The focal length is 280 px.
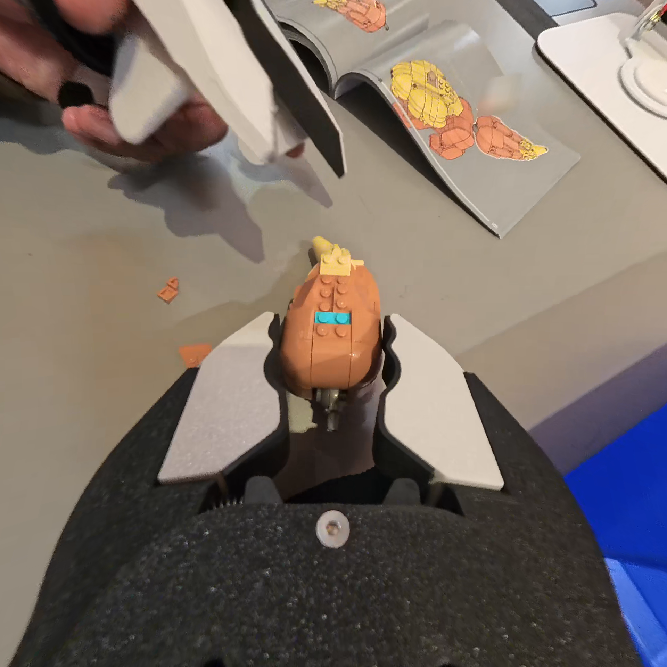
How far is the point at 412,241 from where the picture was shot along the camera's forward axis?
0.201 metres

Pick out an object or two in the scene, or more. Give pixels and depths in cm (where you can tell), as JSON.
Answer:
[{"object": "orange lego model", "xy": [330, 335], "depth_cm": 11.9}, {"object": "open booklet", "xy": [469, 126]}]

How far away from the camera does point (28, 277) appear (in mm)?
163

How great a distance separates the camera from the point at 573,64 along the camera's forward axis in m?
0.279

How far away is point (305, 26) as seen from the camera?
8.56 inches

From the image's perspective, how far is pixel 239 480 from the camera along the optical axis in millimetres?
65

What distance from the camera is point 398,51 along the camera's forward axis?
0.219 m

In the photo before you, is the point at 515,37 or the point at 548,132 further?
the point at 515,37

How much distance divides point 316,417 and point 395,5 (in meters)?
0.343

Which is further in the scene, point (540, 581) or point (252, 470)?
point (252, 470)

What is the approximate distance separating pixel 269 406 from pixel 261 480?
2.1 cm

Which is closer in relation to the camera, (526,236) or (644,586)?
(644,586)

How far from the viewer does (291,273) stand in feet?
0.599

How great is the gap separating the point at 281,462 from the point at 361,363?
0.053 m

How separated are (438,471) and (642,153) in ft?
1.217

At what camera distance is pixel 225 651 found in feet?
0.123

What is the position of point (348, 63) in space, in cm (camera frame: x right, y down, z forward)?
(1.2, -21.7, 22.5)

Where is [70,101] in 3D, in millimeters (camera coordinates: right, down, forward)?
(-135, -119, 144)
